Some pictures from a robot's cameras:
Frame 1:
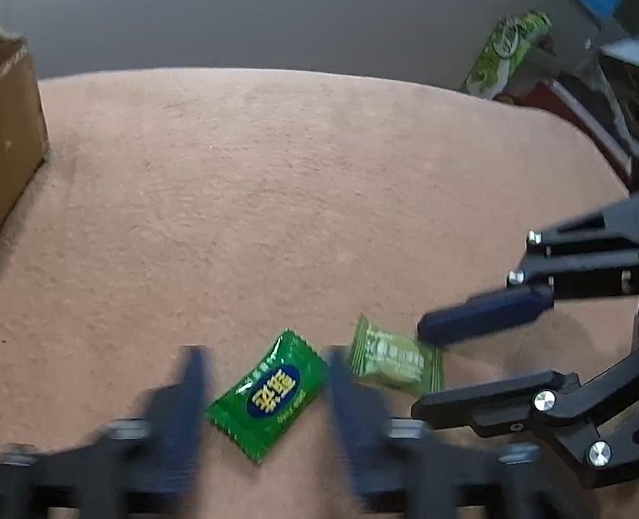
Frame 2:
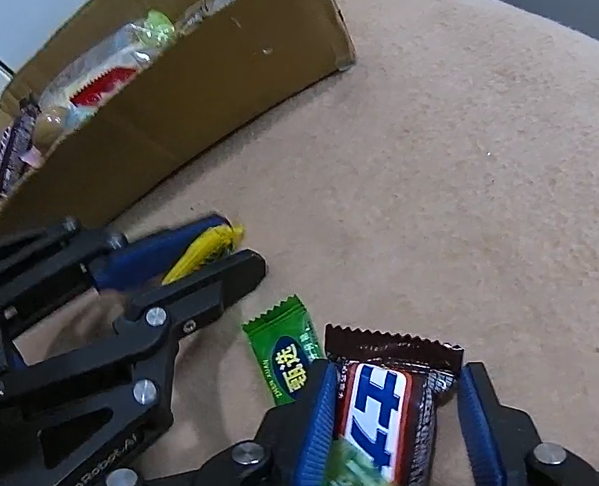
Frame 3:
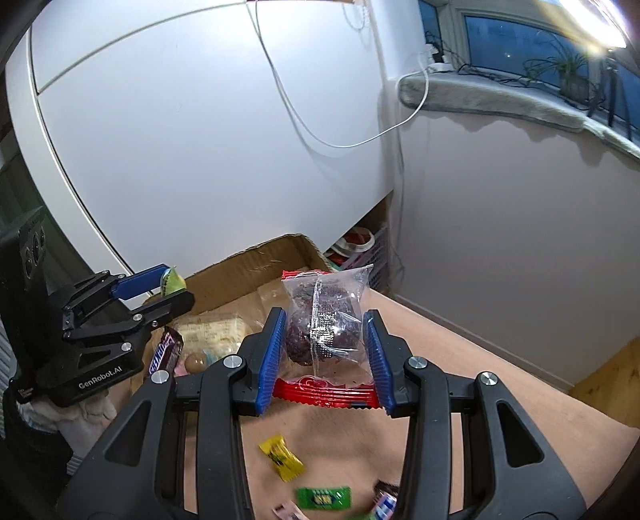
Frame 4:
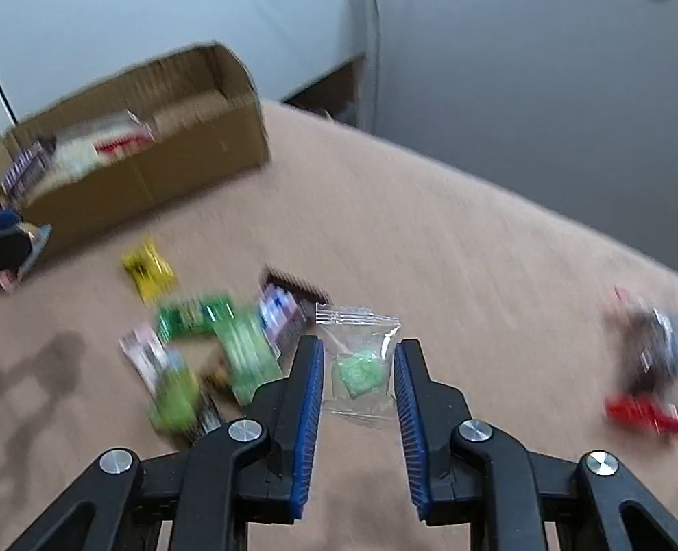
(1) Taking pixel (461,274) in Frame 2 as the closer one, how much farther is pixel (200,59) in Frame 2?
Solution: 3.0 cm
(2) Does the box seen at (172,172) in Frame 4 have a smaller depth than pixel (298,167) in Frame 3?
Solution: yes
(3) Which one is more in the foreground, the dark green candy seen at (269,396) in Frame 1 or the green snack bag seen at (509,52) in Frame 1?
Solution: the dark green candy
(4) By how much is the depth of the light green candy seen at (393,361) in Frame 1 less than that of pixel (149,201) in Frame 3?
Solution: 10.0 cm
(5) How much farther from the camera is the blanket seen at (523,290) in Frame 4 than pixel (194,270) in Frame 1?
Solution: 8.6 cm
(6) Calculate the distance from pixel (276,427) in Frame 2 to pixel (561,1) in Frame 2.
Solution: 72.1 cm
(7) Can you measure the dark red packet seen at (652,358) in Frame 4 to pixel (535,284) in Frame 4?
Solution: 8.7 cm
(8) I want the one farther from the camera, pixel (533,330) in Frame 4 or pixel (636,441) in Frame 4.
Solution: pixel (533,330) in Frame 4
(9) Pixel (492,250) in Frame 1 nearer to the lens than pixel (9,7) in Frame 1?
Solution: yes
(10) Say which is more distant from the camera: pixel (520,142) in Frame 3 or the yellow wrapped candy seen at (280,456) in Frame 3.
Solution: pixel (520,142) in Frame 3
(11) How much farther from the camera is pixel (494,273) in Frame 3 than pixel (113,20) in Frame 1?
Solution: 10.0 cm
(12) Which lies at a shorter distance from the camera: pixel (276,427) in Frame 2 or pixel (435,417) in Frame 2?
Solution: pixel (276,427) in Frame 2
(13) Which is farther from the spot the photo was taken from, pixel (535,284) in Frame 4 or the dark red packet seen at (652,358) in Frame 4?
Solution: pixel (535,284) in Frame 4
